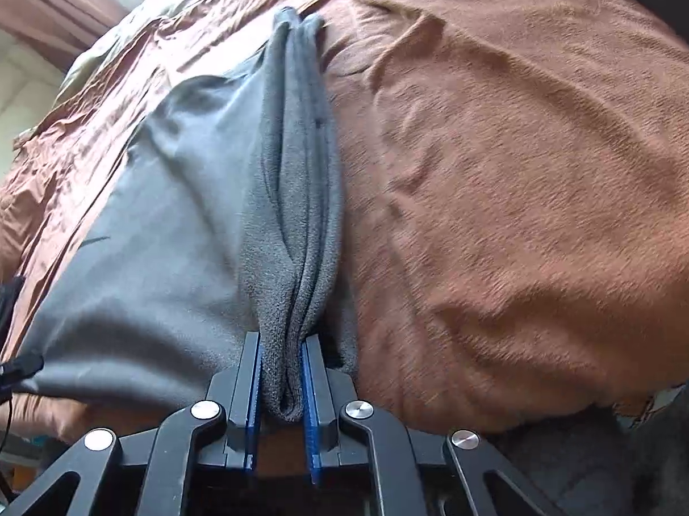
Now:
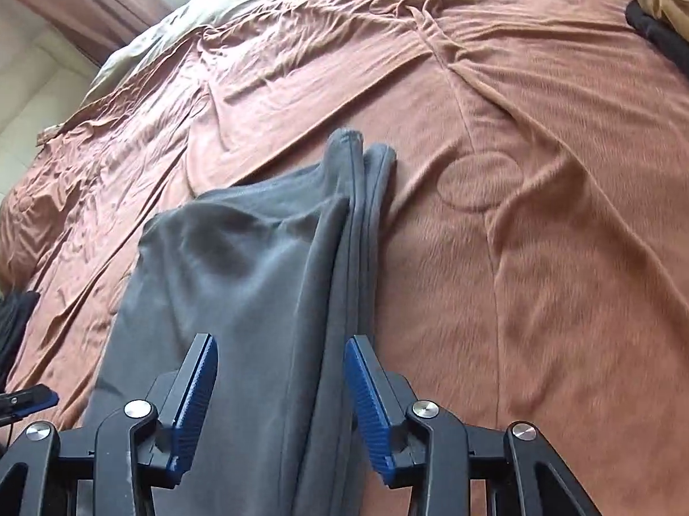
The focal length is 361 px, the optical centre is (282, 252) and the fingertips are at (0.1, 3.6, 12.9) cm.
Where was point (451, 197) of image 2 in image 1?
[337, 71]
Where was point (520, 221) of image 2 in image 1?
[390, 67]
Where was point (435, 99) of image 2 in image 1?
[335, 19]
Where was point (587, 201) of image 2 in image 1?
[447, 39]
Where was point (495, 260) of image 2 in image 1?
[372, 98]
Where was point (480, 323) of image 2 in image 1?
[361, 141]
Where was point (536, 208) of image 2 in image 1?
[403, 56]
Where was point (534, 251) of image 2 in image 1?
[404, 83]
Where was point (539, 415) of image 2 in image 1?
[421, 189]
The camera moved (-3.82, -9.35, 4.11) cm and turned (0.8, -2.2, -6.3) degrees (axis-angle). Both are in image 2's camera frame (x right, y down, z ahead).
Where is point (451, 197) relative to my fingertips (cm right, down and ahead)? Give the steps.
In image 1: (337, 71)
Lens distortion: too large to triangulate
Estimated depth ≈ 20.5 cm
Right of the camera ≈ 10.5 cm
Down from the camera ≈ -3.5 cm
From the fingertips = (right, down, depth) - fingertips = (10.5, -3.5, 20.5) - (0.1, 3.6, 12.9) = (10.4, -7.1, 7.6) cm
If I closed now, would that point be between the fingertips? no
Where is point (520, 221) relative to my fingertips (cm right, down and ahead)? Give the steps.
In image 1: (390, 67)
Lens distortion: too large to triangulate
Estimated depth ≈ 17.0 cm
Right of the camera ≈ 13.4 cm
Down from the camera ≈ -1.8 cm
From the fingertips = (right, down, depth) - fingertips = (13.4, -1.8, 17.0) - (0.1, 3.6, 12.9) = (13.3, -5.4, 4.1) cm
If I closed now, would that point be between the fingertips? no
